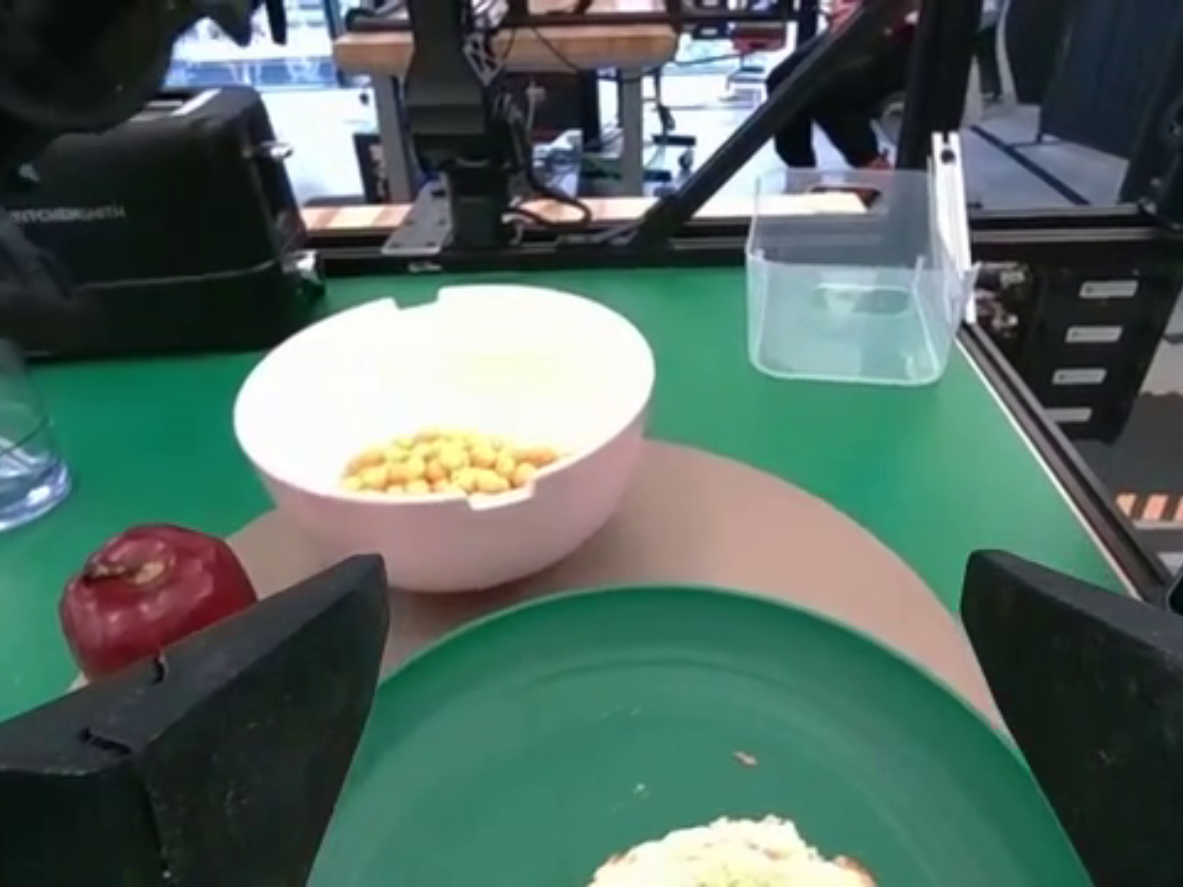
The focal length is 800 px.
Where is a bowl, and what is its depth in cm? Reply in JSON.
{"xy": [511, 360], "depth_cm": 43.3}
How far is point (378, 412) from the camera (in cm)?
42.2
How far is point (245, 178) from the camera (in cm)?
53.6
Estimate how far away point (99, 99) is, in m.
0.291
